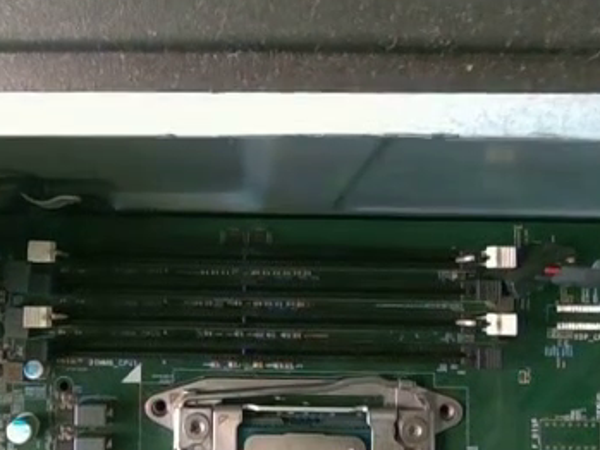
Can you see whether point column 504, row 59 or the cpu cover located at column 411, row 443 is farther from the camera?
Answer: I'd go with the cpu cover located at column 411, row 443.
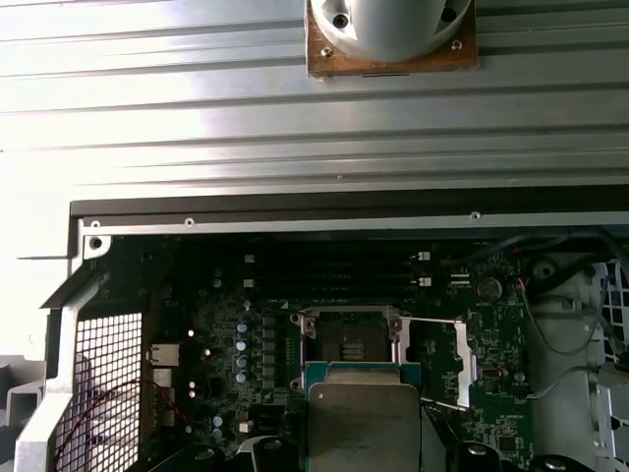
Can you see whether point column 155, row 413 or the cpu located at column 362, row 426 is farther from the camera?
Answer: I'd go with point column 155, row 413.
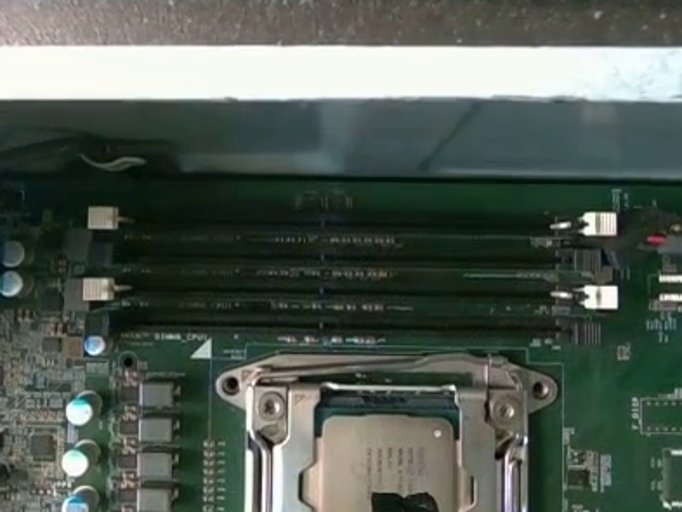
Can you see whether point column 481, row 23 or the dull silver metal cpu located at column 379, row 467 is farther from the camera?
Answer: I'd go with the dull silver metal cpu located at column 379, row 467.
